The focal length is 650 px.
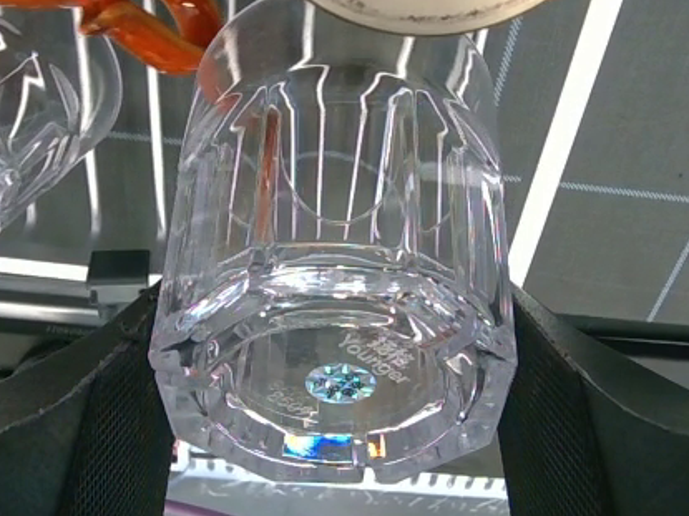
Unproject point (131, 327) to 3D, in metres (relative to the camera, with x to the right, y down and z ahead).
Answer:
(-0.036, 0.012, 0.113)

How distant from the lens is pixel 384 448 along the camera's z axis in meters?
0.121

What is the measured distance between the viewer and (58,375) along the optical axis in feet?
0.303

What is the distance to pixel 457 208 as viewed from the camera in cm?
11.4

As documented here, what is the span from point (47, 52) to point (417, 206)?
11.8 cm

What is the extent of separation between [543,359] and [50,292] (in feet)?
0.904

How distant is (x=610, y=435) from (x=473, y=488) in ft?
1.138

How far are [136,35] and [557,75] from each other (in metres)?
0.160

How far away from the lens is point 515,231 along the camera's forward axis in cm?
28.8

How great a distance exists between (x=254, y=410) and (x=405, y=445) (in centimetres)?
2.8

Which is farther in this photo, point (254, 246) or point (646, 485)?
point (254, 246)

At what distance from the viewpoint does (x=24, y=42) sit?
0.163 meters

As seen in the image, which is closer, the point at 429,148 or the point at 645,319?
the point at 429,148

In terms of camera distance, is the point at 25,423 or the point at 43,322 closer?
the point at 25,423

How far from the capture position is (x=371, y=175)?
0.358 ft

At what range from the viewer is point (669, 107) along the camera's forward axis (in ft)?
0.817

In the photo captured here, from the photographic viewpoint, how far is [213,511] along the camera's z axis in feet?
1.278

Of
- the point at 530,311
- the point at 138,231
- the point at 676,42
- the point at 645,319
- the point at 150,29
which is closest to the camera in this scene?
the point at 530,311

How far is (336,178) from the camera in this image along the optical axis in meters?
0.108

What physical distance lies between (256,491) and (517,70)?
0.295 meters

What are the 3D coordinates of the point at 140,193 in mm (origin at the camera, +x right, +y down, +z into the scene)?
(-88, -28, 279)

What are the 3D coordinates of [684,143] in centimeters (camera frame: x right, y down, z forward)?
(13.8, -4.6, 25.9)

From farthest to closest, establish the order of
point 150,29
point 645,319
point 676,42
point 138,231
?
point 645,319 > point 138,231 > point 676,42 > point 150,29
